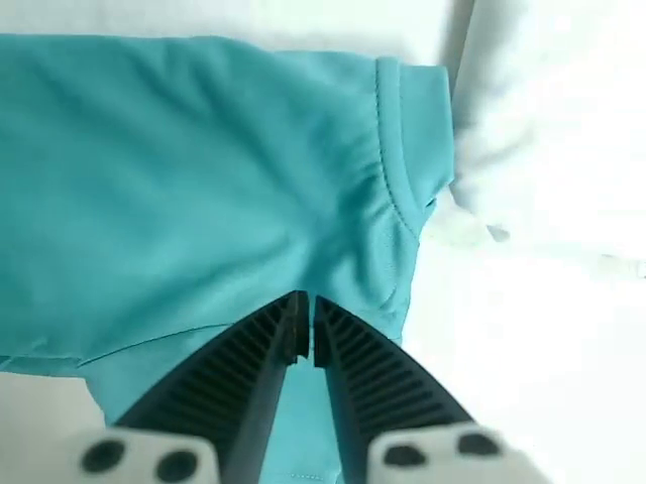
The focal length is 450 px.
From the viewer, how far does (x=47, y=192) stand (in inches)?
7.23

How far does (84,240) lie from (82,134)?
0.043 metres

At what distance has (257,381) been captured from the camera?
0.097m

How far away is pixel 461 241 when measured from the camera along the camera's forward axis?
0.651ft

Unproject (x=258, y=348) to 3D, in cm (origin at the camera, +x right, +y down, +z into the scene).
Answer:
(-1.7, 2.5, 10.8)

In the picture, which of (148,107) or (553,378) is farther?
(553,378)

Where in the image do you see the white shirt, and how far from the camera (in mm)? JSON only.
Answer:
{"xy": [545, 121], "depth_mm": 162}

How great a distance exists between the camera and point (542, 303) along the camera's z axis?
207 millimetres

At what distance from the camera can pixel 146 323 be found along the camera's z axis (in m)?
0.196

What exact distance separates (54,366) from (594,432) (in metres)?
0.254

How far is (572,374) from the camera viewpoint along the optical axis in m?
0.216

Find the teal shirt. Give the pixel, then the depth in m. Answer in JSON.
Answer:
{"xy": [203, 171], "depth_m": 0.185}

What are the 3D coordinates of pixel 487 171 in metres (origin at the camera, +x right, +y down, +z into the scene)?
(0.055, -0.025, 0.164)

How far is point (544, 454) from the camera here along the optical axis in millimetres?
226

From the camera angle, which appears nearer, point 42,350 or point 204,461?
point 204,461

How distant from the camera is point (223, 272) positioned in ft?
0.637

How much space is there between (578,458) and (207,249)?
207mm

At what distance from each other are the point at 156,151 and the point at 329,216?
0.074 metres
